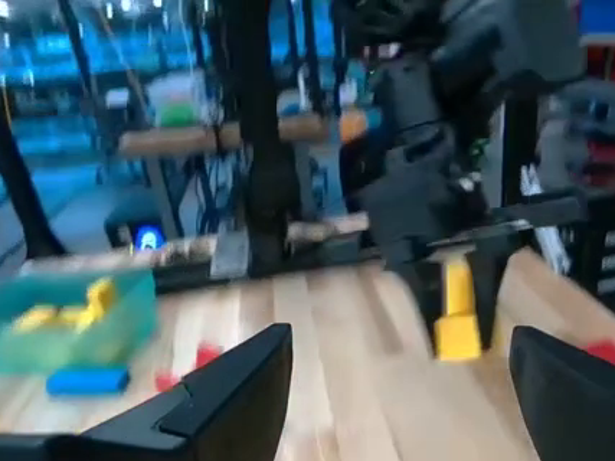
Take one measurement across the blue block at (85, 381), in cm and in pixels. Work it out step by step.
True size ≈ 8.1 cm
Edges: (48, 381), (128, 381)
Size in pixels = 128 - 48 = 80 px
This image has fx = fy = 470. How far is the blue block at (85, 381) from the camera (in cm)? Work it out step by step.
Depth = focal length * true size / size in pixels = 470 * 8.1 / 80 = 47.6 cm
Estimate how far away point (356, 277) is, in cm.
63.4
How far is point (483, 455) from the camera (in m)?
0.36
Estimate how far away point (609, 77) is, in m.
2.94
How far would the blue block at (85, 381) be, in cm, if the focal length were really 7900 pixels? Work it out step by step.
Depth = focal length * true size / size in pixels = 7900 * 8.1 / 80 = 799.9 cm
